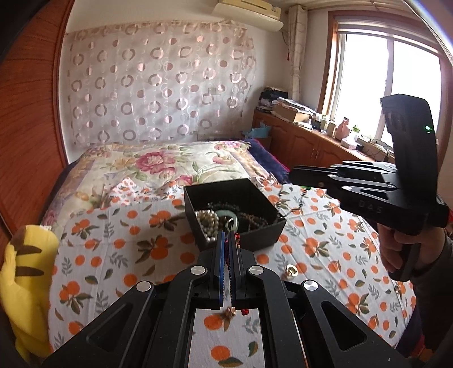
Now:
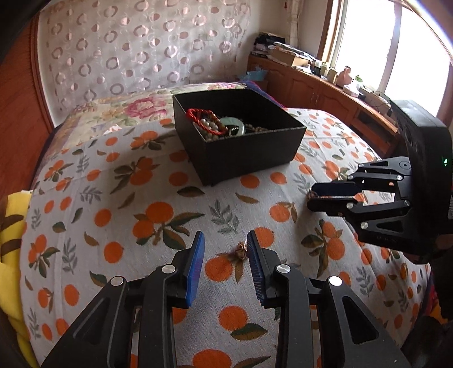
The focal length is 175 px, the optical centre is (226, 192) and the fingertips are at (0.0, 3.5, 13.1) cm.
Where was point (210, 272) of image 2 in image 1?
[207, 324]
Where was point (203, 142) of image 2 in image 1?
[205, 240]
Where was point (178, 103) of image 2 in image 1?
[187, 197]
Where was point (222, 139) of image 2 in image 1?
[220, 237]
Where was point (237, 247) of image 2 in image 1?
[226, 310]
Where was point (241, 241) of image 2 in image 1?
[229, 306]
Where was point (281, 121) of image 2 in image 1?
[269, 211]
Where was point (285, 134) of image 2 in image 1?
[267, 229]
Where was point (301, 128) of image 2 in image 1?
[282, 223]
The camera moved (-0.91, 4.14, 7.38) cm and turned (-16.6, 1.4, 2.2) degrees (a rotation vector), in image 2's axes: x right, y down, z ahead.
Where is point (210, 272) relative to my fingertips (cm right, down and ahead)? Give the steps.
Same point in image 1: (207, 324)
Lens distortion: too large to triangulate
Depth by eye ≈ 12.7 cm
Right of the camera ≈ -1.2 cm
Down from the camera ≈ 6.3 cm
Offset = (right, down, depth) - fingertips = (-1.2, 6.3, 12.7) - (0.0, 3.5, 13.1) = (-1.2, 2.8, -0.4) cm
Would closing now pinch that exact spot? no
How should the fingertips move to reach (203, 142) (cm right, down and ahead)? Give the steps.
Same point in image 1: (205, 240)
Lens distortion: too large to triangulate
Depth by eye ≈ 14.0 cm
Right of the camera ≈ -1.9 cm
Down from the camera ≈ -4.2 cm
Offset = (right, down, depth) - fingertips = (-1.9, -4.2, 14.0) - (0.0, 3.5, 13.1) = (-1.9, -7.7, 0.9) cm
Would closing now pinch that exact spot? no
